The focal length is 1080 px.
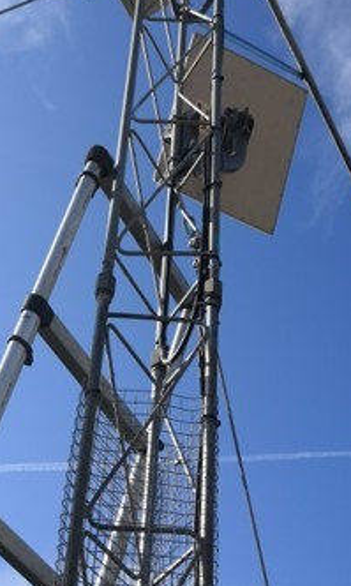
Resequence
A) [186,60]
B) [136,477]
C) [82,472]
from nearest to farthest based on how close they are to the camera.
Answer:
[82,472] < [136,477] < [186,60]

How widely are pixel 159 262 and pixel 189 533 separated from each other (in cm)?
284

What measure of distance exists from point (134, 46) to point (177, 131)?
83cm

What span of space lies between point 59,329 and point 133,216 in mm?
1109

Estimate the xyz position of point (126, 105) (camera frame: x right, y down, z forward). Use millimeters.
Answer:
(-403, -1526, 8675)

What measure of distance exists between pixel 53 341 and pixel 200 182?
6.80ft

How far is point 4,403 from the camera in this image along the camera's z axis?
8393 millimetres

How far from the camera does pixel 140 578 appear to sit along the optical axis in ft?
22.8

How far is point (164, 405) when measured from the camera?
25.4 feet

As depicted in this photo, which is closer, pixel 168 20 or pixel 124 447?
pixel 124 447

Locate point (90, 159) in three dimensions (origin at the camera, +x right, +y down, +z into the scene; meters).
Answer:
(-0.76, -1.20, 9.69)

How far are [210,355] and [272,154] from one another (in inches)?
169

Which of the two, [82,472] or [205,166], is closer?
[82,472]

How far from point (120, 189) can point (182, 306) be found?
1.12 metres

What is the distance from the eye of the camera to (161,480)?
7.77 m

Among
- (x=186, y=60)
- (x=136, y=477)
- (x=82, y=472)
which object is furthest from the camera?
(x=186, y=60)

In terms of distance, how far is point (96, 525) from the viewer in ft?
22.4

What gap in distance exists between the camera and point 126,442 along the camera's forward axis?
8067mm

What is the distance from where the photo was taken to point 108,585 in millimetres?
7396

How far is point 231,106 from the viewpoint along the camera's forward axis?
10.5 metres

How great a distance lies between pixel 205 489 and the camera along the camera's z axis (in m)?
6.95

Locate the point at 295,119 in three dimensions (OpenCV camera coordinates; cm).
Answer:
(125, -181, 1105)
